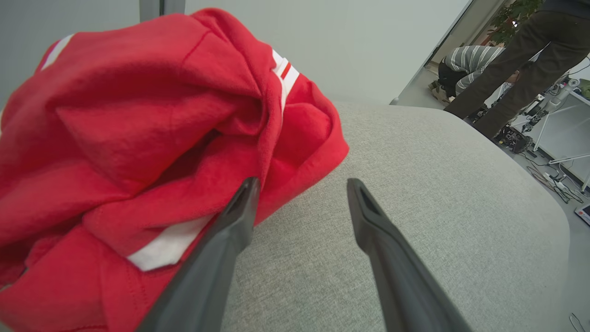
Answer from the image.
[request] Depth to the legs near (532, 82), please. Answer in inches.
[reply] 49.5 in
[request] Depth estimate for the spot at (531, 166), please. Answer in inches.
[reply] 85.8 in
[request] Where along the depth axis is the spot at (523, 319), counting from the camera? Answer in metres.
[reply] 0.229 m
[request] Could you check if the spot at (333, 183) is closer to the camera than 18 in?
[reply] yes
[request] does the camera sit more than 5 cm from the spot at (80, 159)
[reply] yes
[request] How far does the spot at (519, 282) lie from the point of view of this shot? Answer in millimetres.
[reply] 264 mm
